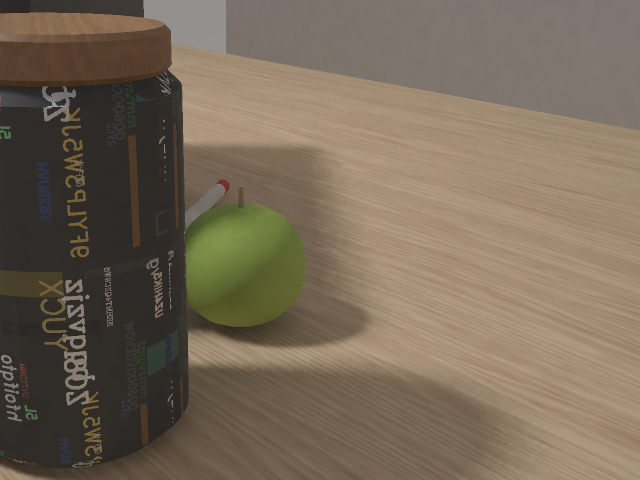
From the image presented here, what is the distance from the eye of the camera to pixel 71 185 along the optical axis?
0.251m

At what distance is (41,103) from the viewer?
0.241m

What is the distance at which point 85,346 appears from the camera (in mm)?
269

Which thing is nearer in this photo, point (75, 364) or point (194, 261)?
point (75, 364)

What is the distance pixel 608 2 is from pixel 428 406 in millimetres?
2911

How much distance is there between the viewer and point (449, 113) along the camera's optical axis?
91.9 cm

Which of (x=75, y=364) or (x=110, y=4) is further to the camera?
(x=110, y=4)

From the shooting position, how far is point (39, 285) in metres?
0.259

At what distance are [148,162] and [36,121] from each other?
0.121 ft

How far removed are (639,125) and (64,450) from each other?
291.8 cm

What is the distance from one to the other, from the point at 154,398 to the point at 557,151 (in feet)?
1.849

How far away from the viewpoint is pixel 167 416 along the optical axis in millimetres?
301

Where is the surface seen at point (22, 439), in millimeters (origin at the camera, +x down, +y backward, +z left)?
(67, -279, 99)

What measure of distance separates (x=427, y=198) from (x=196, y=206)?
0.566 feet

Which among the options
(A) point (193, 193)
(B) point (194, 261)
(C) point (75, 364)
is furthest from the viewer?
(A) point (193, 193)

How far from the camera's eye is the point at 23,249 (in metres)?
0.255

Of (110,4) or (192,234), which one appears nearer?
(192,234)

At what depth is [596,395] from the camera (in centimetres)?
34.8

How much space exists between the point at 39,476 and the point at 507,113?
0.748 metres

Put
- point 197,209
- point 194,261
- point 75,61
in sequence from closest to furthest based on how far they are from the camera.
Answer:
point 75,61 < point 194,261 < point 197,209

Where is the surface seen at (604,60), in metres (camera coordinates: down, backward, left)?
(-0.641, -2.981, -1.015)

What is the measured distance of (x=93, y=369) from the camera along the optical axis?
273 mm

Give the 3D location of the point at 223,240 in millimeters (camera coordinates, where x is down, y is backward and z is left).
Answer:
(0, -369, 43)
